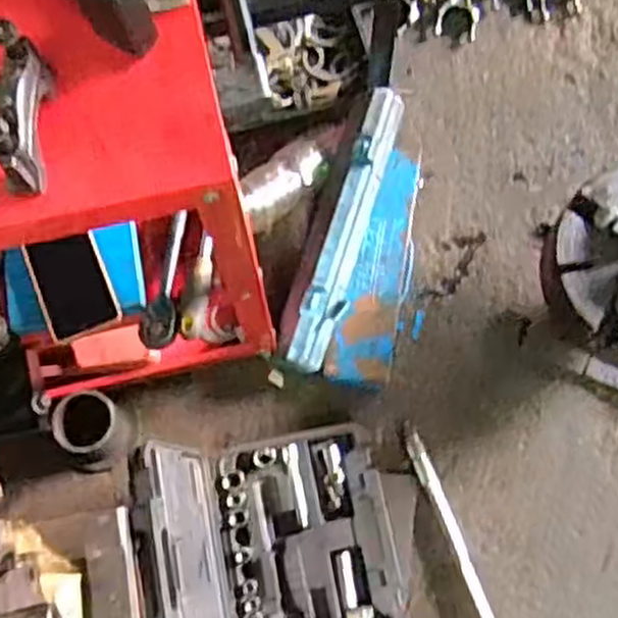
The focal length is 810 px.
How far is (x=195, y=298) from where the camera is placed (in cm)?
98.0

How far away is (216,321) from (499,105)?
677 millimetres

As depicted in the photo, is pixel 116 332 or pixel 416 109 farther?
pixel 416 109

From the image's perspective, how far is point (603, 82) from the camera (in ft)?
4.99

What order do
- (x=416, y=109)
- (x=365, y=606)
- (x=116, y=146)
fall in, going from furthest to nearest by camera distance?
1. (x=416, y=109)
2. (x=365, y=606)
3. (x=116, y=146)

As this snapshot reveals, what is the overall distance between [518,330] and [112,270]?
72.7 cm

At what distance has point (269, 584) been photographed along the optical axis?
4.070ft

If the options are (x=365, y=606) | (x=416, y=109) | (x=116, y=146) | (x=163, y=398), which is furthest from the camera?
(x=416, y=109)

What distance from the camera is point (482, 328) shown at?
54.60 inches

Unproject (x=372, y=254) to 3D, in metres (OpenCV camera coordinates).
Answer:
(0.108, -0.092, 1.369)

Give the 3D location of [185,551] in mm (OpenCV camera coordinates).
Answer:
(-168, 331, 1116)

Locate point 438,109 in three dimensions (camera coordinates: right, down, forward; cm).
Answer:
(24.2, -37.4, 151.1)

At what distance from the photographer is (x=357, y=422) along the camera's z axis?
1.32 m

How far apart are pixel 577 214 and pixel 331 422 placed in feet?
1.68

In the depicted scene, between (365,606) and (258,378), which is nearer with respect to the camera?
(365,606)

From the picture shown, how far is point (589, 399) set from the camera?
53.09 inches

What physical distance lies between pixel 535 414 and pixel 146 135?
876 millimetres

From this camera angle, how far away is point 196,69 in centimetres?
73.3

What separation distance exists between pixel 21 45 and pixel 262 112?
76.8 centimetres

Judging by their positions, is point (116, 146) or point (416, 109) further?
point (416, 109)

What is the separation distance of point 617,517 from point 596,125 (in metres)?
0.71

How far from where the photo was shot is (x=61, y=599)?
970 millimetres

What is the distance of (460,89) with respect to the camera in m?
1.52
